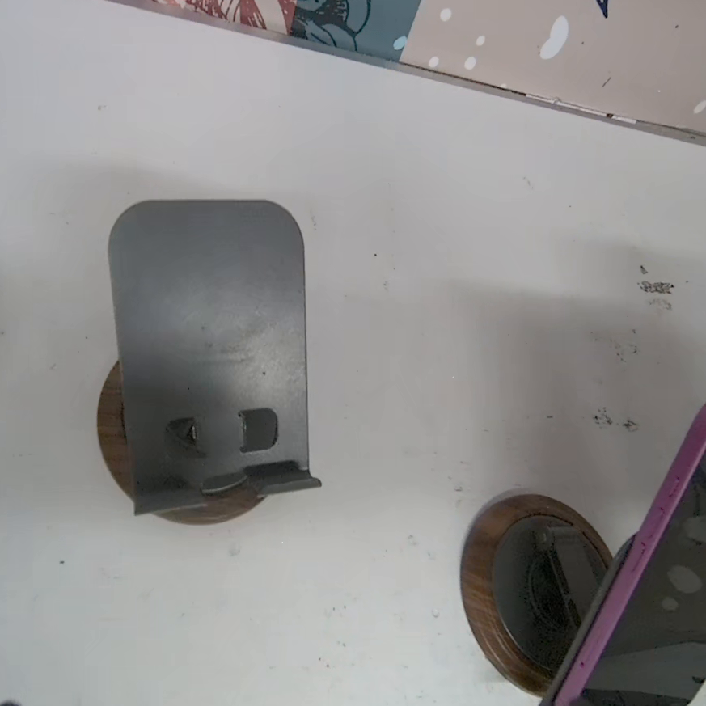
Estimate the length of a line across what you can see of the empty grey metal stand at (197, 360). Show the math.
Real span ~ 7.0 cm
Edges: (113, 366), (307, 353)
Span in pixels = sqrt((307 - 113)**2 + (366 - 353)**2) = 194 px
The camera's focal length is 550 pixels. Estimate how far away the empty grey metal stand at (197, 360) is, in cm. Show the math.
Depth = focal length * real span / span in pixels = 550 * 7.0 / 194 = 19.8 cm
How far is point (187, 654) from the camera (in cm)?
23.2
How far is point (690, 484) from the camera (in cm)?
18.1
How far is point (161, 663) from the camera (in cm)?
22.8
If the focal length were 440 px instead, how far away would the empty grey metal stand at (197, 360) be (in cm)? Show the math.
Depth = focal length * real span / span in pixels = 440 * 7.0 / 194 = 15.9 cm
